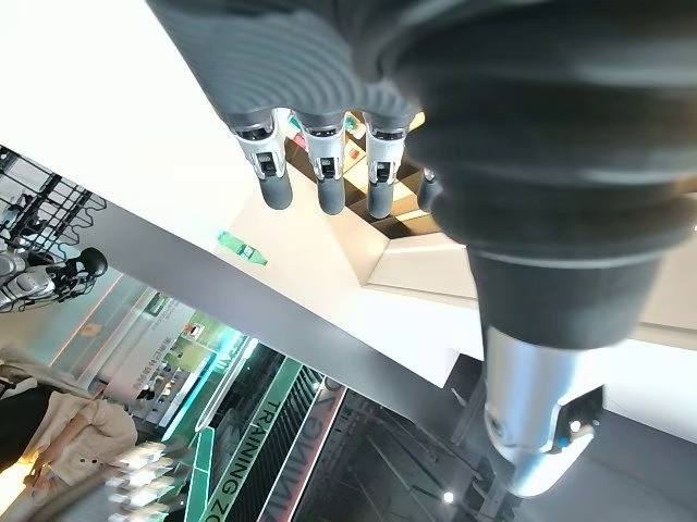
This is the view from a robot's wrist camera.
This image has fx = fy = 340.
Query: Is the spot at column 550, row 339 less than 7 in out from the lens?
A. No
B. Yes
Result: B
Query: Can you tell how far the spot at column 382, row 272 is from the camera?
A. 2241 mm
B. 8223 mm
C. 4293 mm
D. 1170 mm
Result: D
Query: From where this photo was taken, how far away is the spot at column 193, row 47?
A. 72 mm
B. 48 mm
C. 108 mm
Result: A
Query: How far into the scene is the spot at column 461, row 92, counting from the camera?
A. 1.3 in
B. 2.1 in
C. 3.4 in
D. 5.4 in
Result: B
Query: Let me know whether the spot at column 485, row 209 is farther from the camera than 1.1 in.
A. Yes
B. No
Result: A
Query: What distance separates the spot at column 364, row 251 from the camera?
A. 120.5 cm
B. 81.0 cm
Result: A
